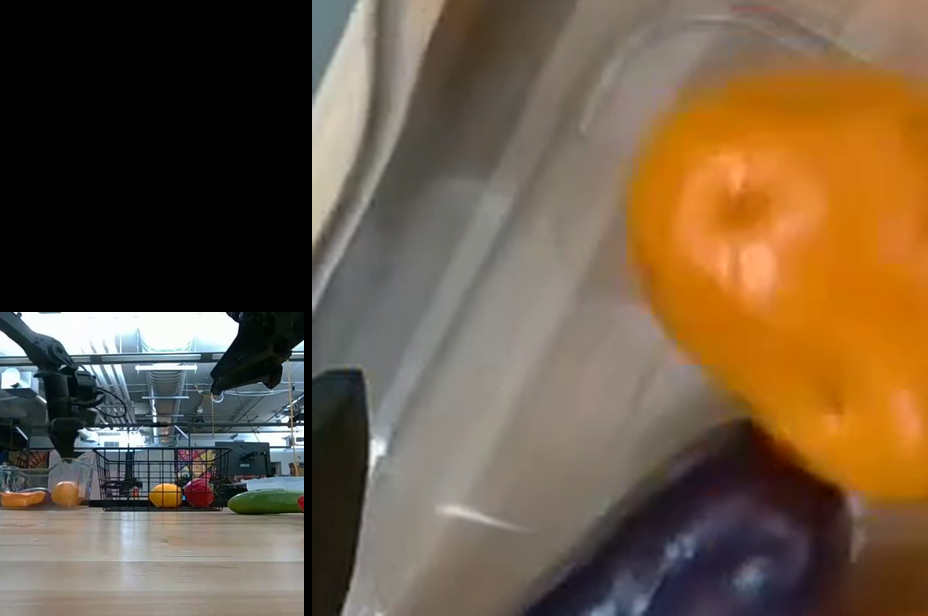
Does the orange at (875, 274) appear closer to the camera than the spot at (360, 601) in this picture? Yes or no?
yes

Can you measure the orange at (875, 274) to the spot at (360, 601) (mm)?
154 mm

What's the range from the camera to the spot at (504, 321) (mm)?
227 mm

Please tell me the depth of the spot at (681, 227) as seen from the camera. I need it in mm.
168 mm

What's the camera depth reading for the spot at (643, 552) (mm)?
189 mm

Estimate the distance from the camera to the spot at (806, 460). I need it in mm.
179 mm

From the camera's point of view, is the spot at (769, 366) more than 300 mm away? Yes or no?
no

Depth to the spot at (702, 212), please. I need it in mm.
165 mm

